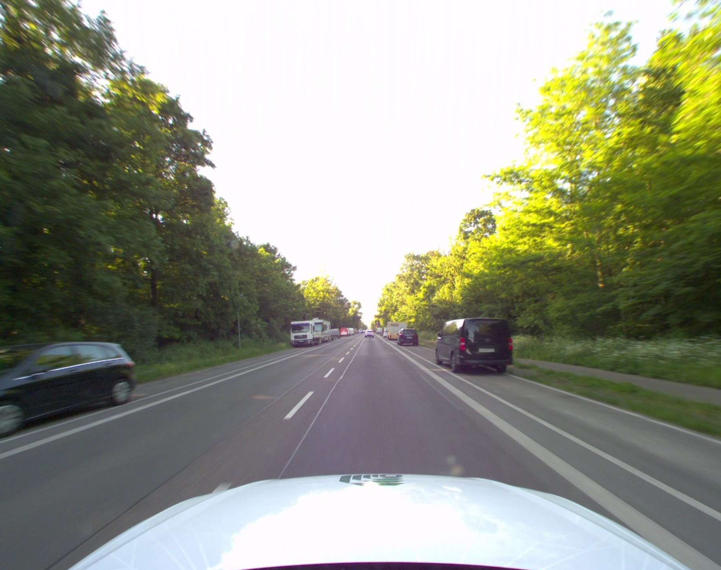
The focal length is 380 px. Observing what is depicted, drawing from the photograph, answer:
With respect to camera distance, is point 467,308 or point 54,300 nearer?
point 54,300

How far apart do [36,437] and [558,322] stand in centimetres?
1991

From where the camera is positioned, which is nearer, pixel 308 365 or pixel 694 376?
pixel 694 376

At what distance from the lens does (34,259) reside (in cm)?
1578

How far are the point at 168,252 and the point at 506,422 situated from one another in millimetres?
23123

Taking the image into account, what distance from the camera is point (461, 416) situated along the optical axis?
6430 mm

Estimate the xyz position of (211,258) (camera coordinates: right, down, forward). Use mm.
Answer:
(-11699, -1961, 30705)

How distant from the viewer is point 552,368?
14.9 m

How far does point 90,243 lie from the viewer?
1496 centimetres

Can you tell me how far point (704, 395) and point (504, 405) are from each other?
509 centimetres

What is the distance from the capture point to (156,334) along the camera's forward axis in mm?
24234

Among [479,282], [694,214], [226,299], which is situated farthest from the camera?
[226,299]

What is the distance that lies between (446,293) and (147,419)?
144 ft

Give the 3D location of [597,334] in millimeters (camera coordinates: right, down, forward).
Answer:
(11340, 2358, 18111)

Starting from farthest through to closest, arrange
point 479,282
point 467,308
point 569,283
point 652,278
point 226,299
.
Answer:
1. point 467,308
2. point 226,299
3. point 479,282
4. point 569,283
5. point 652,278

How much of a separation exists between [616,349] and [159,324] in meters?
23.6

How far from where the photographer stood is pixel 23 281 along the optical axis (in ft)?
53.1

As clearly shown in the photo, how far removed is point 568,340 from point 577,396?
11.3 m

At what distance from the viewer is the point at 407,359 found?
19652 mm

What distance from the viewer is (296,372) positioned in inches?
556

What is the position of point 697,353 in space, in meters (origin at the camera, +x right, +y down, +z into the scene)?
(9.67, 1.94, 10.75)

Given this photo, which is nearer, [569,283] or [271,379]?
[271,379]

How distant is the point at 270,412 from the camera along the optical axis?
23.3 ft
